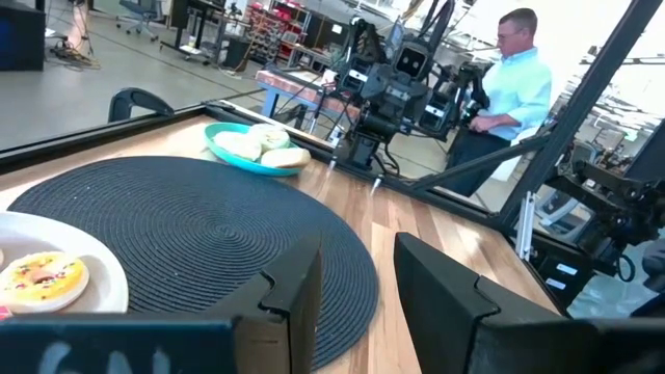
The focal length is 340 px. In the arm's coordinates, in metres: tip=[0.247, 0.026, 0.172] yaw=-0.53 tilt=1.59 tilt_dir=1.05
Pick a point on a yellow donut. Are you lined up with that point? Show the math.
Yellow donut: pixel (42, 275)
Where the gripper would land if lowered vertically: below the image
Offset right in the image: about -0.173 m
Offset up in the image: about 0.097 m
Image right, in the arm's axes = (cos(yaw), sin(yaw)) = (cos(-0.53), sin(-0.53)) = (0.863, -0.506)
Image up, in the arm's axes = (-sin(yaw), cos(yaw)) = (0.506, 0.863)
Move = offset right * image right + offset up * image up = -0.173 * (0.863, -0.506) + 0.097 * (0.506, 0.863) = (-0.100, 0.171) m
New position = tip + move = (0.247, 0.026) + (-0.100, 0.171) = (0.147, 0.197) m
Length of the move = sqrt((-0.100)^2 + 0.171^2) = 0.198 m
Lined up (within 0.02 m)? 0.198 >= 0.02, so no
